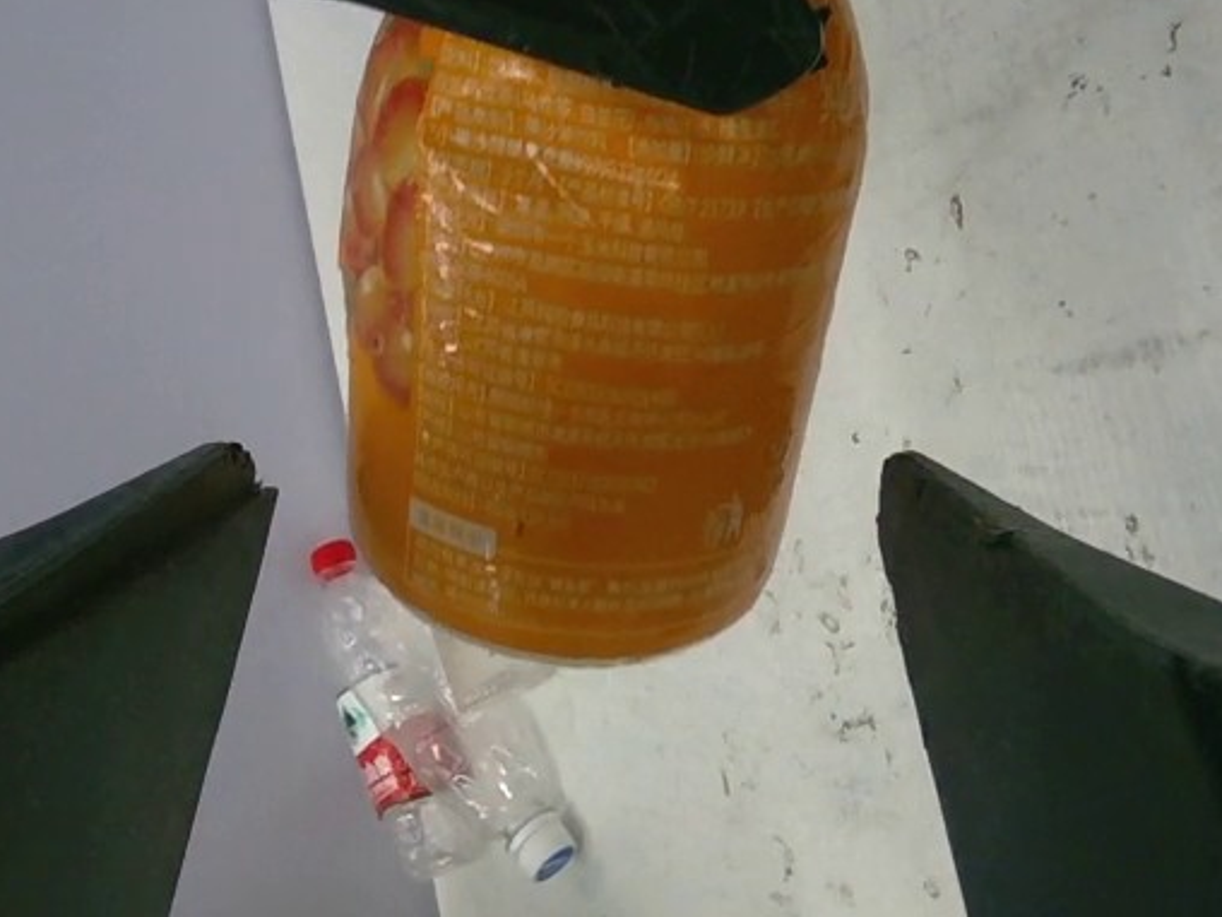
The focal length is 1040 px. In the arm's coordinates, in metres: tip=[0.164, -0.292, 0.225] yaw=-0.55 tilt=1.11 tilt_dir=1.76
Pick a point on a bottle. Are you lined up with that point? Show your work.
Bottle: at (597, 316)
Where the gripper would land if lowered straight down: (564, 470)
Error right in the image ~ 0.030 m
Error up in the image ~ 0.026 m
Image right, in the arm's axes = (cos(yaw), sin(yaw)) = (cos(-0.55), sin(-0.55)) = (0.853, -0.523)
Image up, in the arm's axes = (-sin(yaw), cos(yaw)) = (0.523, 0.853)
Move = error right * image right + error up * image up = 0.030 * (0.853, -0.523) + 0.026 * (0.523, 0.853) = (0.039, 0.006) m
Goal = tip + move = (0.164, -0.292) + (0.039, 0.006) = (0.203, -0.286) m
Length of the move = sqrt(0.039**2 + 0.006**2) = 0.039 m
Lined up (within 0.02 m)? 0.039 >= 0.02, so no
